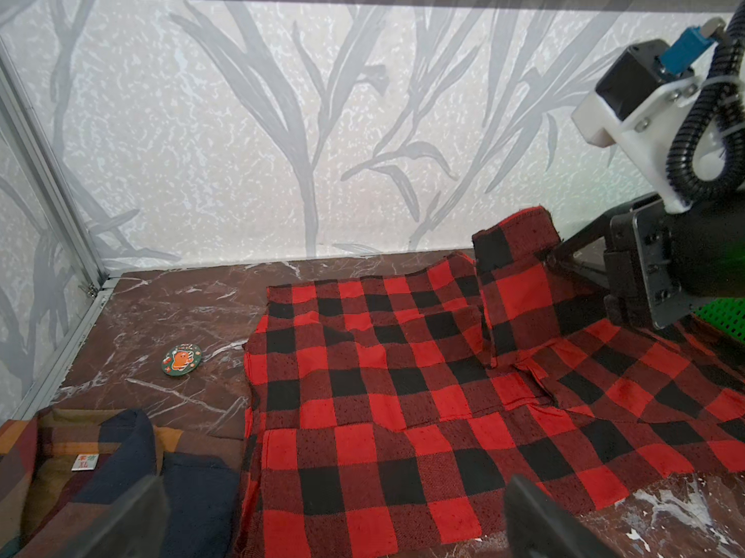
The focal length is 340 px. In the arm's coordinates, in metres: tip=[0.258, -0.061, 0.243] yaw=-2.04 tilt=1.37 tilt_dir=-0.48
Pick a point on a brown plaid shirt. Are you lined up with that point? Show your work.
Brown plaid shirt: pixel (187, 504)
Where the gripper would land, going straight down: below the picture
Offset right in the picture: about -0.110 m
Offset up in the picture: about 0.081 m
Picture right, in the arm's axes = (cos(yaw), sin(yaw)) = (cos(-2.04), sin(-2.04)) = (-0.452, -0.892)
Picture up, in the arm's axes = (-sin(yaw), cos(yaw)) = (0.892, -0.452)
Move = offset right * picture right + offset up * picture up = -0.110 * (-0.452, -0.892) + 0.081 * (0.892, -0.452) = (0.122, 0.062) m
Target = tip + move = (0.258, -0.061) + (0.122, 0.062) = (0.380, 0.001) m
Distance to move = sqrt(0.122^2 + 0.062^2) = 0.137 m
Lined up (within 0.02 m)? 0.137 >= 0.02, so no
